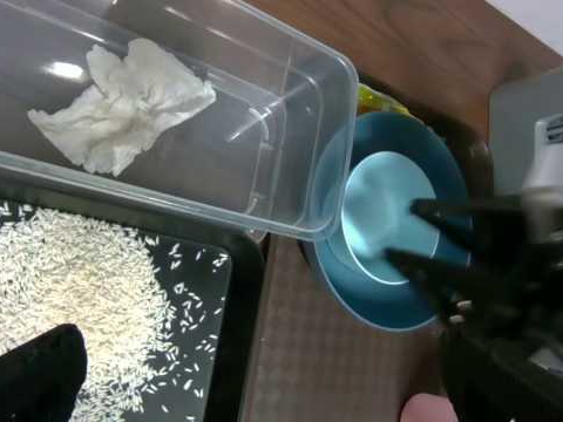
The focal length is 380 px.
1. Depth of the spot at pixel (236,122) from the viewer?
330 mm
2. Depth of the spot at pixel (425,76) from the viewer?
471 mm
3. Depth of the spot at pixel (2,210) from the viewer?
240 mm
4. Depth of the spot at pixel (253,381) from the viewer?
318 mm
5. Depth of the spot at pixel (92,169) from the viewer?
253 mm
